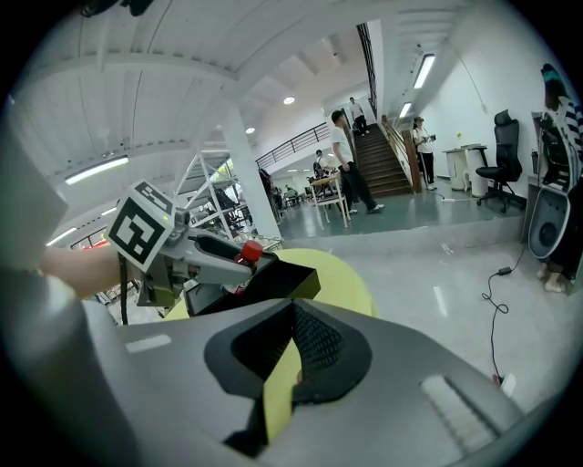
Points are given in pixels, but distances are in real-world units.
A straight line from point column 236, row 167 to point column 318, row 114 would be 20.0 feet long.
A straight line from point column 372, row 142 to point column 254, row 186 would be 14.0 feet long.
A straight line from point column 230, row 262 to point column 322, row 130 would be 23.8 feet long.
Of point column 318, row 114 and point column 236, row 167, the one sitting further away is point column 318, row 114.
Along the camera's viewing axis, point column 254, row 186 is 6.0 feet out.
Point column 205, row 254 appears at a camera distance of 0.5 feet.
